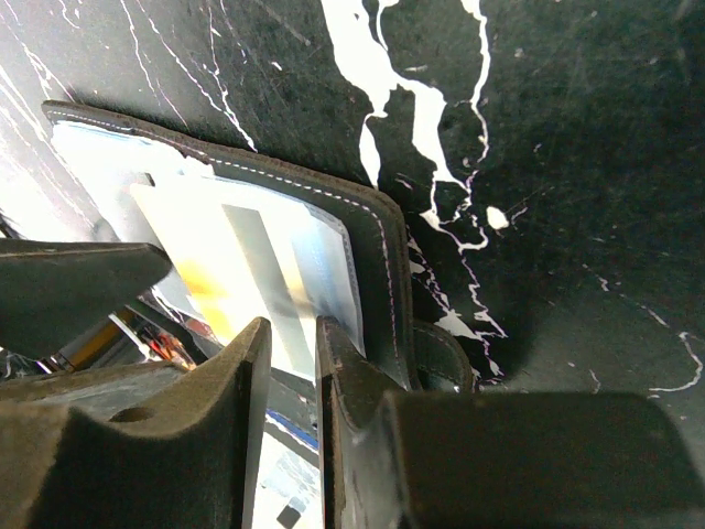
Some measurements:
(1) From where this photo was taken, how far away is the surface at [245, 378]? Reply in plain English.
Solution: In this image, the depth of the surface at [245, 378] is roughly 10.7 centimetres.
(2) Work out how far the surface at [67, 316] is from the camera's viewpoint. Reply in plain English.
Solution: The surface at [67, 316] lies at roughly 17.8 centimetres from the camera.
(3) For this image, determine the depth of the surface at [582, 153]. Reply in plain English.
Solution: The range from the camera to the surface at [582, 153] is 6.9 centimetres.
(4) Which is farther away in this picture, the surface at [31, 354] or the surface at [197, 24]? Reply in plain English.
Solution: Ranking the surface at [31, 354] and the surface at [197, 24] by depth, the farther comes out as the surface at [31, 354].
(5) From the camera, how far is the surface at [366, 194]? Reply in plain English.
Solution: The camera depth at the surface at [366, 194] is 9.8 centimetres.
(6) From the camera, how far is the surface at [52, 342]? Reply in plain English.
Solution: The z-distance from the camera to the surface at [52, 342] is 18.2 centimetres.
